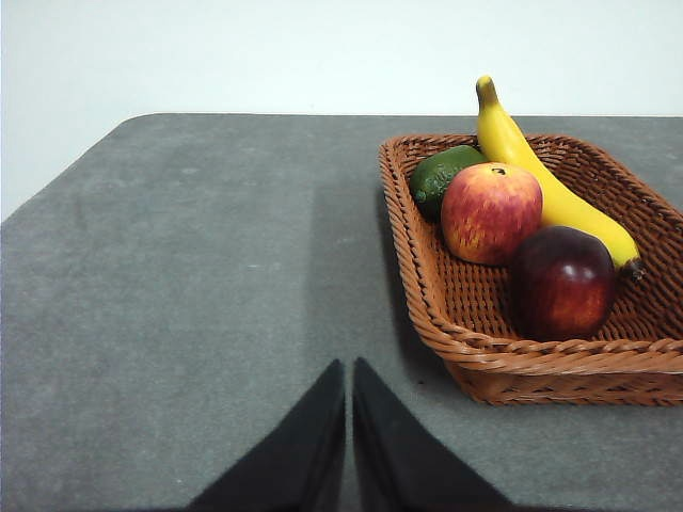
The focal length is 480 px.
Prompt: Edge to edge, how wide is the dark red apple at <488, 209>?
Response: I'd estimate 0.067 m.

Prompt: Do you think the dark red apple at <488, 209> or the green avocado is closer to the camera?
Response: Going with the dark red apple.

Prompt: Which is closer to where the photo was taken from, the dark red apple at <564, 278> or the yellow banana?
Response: Looks like the dark red apple.

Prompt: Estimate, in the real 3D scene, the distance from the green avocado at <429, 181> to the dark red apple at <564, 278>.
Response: It's about 0.156 m.

